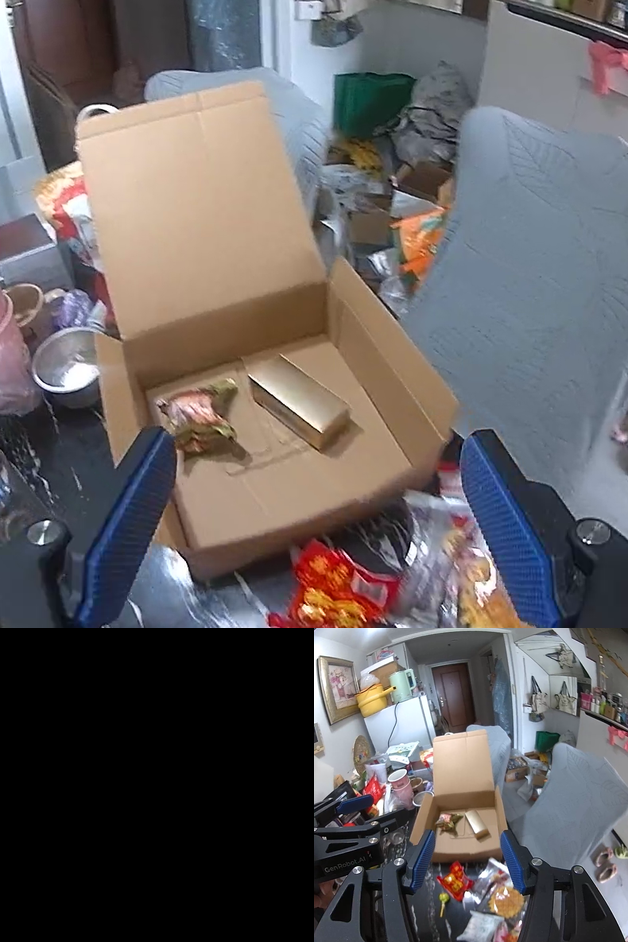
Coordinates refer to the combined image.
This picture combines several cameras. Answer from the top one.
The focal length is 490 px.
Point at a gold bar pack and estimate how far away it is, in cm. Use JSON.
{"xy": [298, 401], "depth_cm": 46.7}
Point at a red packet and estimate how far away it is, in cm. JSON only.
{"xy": [336, 598], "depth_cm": 34.5}
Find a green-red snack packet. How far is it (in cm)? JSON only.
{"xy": [199, 415], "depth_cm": 44.0}
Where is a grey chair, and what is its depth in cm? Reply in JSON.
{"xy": [563, 274], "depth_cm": 64.5}
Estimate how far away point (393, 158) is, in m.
2.062
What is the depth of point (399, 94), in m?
2.065
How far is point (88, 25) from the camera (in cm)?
299.2
